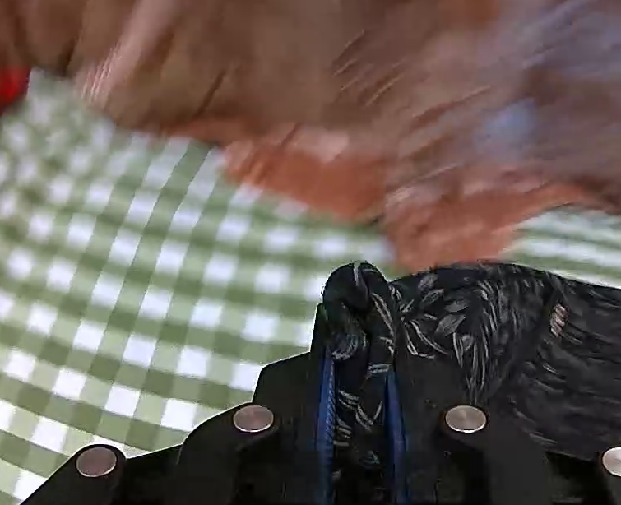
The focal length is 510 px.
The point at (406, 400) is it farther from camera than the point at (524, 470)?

Yes.

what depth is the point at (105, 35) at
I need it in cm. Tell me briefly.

31 centimeters from the camera.

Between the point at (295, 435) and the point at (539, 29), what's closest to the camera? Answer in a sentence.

It looks like the point at (295, 435) is nearer.

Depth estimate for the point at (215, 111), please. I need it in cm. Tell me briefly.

About 32 centimeters from the camera.

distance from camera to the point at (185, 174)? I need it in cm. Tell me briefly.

Close to 31 centimeters.

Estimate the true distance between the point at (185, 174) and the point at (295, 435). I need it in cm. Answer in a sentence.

I get 25 centimeters.

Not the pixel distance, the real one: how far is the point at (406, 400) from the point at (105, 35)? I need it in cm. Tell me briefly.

Roughly 32 centimeters in a straight line.

